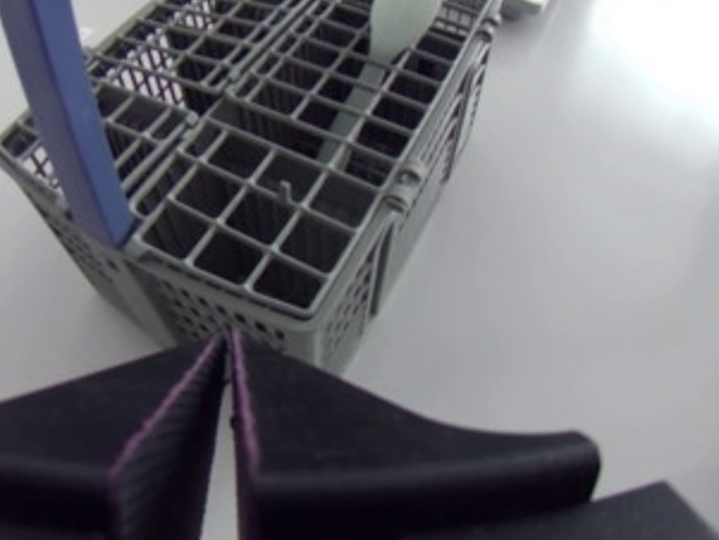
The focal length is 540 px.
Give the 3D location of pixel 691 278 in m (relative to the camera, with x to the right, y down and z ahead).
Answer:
(0.212, 0.012, 0.297)

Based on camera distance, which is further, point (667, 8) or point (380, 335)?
point (667, 8)

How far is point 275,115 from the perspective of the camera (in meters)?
0.18

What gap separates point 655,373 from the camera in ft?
0.88

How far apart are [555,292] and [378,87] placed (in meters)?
0.16

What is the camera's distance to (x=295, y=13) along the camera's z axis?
0.21m

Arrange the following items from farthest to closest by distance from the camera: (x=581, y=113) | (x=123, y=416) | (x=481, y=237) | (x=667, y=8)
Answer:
(x=667, y=8) → (x=581, y=113) → (x=481, y=237) → (x=123, y=416)

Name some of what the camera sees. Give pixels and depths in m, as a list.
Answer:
- basket [225,244]: 0.165 m

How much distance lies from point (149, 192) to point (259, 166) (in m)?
0.04

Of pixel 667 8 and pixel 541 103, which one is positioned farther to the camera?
pixel 667 8

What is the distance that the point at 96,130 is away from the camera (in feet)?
0.40

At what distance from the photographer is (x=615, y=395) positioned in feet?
0.85

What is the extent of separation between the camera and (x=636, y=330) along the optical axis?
0.28 metres

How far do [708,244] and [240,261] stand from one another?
30.6 centimetres

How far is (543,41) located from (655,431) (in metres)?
0.31

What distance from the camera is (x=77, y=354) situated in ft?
0.84

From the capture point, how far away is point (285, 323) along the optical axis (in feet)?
0.49

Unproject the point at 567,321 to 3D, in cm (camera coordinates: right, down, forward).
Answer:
(11.4, 3.0, 28.1)
